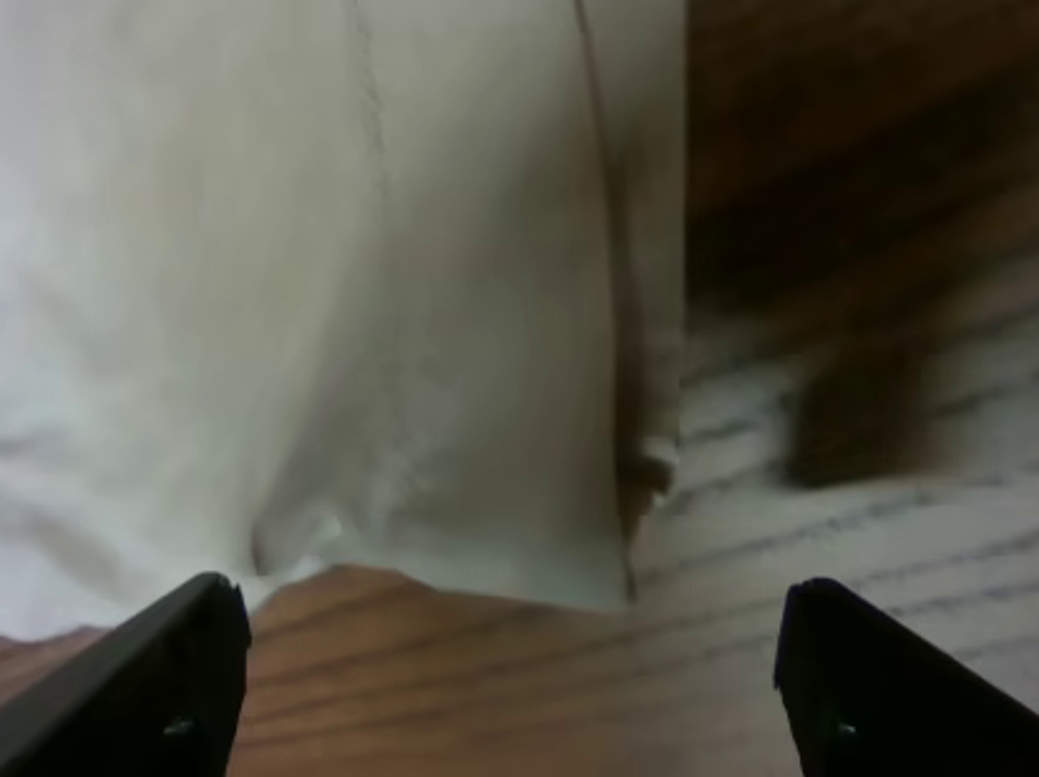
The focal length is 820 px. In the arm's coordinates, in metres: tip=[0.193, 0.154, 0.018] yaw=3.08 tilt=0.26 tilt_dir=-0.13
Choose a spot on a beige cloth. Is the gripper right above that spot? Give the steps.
Beige cloth: pixel (197, 144)
Where the gripper would land: (560, 482)
Error right in the image ≈ -0.055 m
Error up in the image ≈ 0.046 m
Image right, in the arm's axes = (cos(yaw), sin(yaw)) = (cos(3.08), sin(3.08)) = (-0.998, 0.062)
Image up, in the arm's axes = (-sin(yaw), cos(yaw)) = (-0.062, -0.998)
Move = error right × image right + error up × image up = -0.055 × (-0.998, 0.062) + 0.046 × (-0.062, -0.998) = (0.052, -0.049) m
Target = tip + move = (0.193, 0.154) + (0.052, -0.049) = (0.245, 0.105) m
Length of the move = √(0.052² + (-0.049)²) = 0.071 m
Lined up (within 0.02 m)? 0.071 ≥ 0.02, so no
